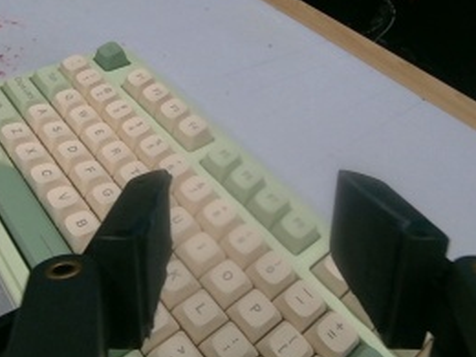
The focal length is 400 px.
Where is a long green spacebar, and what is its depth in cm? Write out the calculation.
Location: (33, 231)
Endpoints: (4, 224), (38, 204)
Apparent span = sqrt((38 - 4)^2 + (224 - 204)^2) = 39 px
Actual span ≈ 1.8 cm
Depth = focal length * actual span / apparent span = 400 * 1.8 / 39 = 18.5 cm
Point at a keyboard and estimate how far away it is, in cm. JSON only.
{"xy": [262, 341], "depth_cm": 16.3}
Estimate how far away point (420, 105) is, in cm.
37.1
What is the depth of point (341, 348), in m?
0.160
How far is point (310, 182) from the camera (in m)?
0.275
